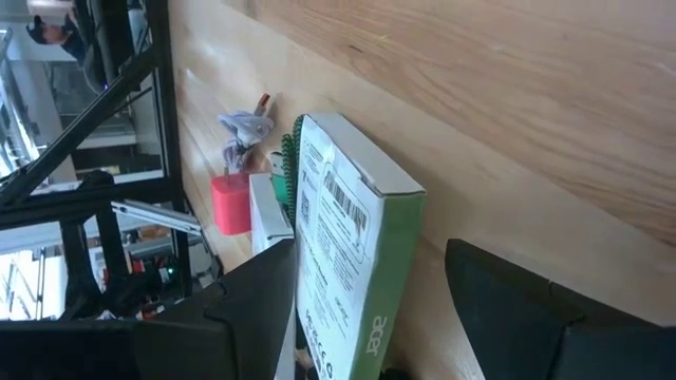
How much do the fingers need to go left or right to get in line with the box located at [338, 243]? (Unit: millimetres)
left by 11 millimetres
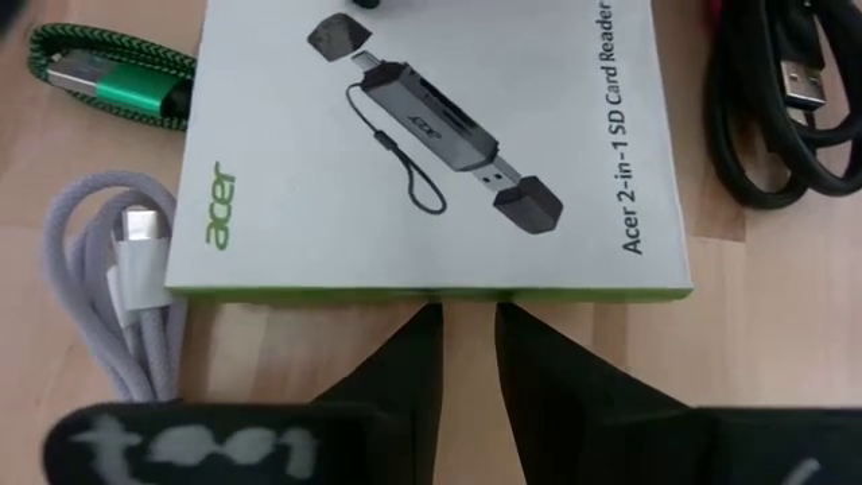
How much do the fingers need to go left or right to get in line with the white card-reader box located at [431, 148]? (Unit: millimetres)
left by 11 millimetres
